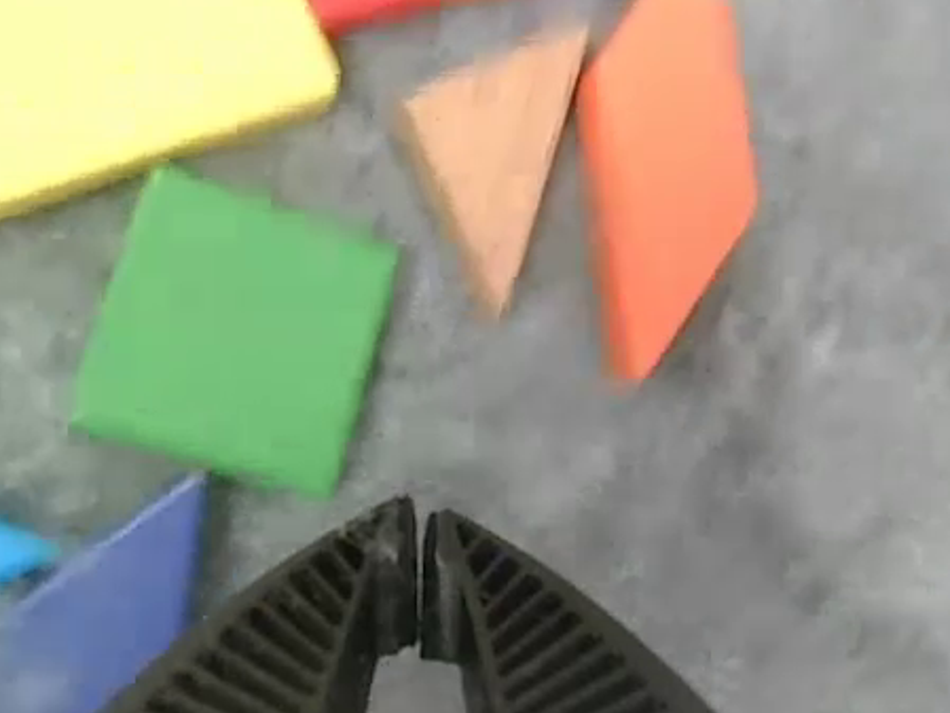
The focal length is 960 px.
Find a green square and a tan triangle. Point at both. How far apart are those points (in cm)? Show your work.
Green square: pixel (238, 331), depth ≈ 12.6 cm
Tan triangle: pixel (494, 159), depth ≈ 14.6 cm
Offset across the image ≈ 4.3 cm
Depth offset = 14.6 - 12.6 = 2.0 cm
Straight-line distance = √(offset across the image² + depth offset²) = √(4.3² + 2.0²) = 4.7 cm
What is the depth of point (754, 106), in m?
0.17
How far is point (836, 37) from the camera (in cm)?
17.1
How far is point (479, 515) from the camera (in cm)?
14.4
